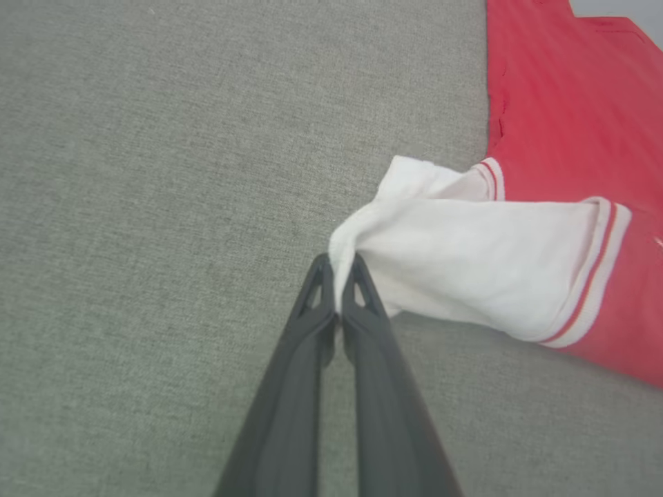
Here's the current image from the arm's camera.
The estimated depth of pixel 315,164 from the camera is 17.6 cm.
In camera coordinates, pixel 206,210 has a depth of 16.1 cm.
Pixel 315,164 lies at a distance from pixel 7,291 of about 14.1 cm.
In this image, the depth of pixel 102,371 is roughly 13.6 cm.
Along the optical axis, pixel 460,101 is offset behind pixel 128,226 by 5.5 cm.
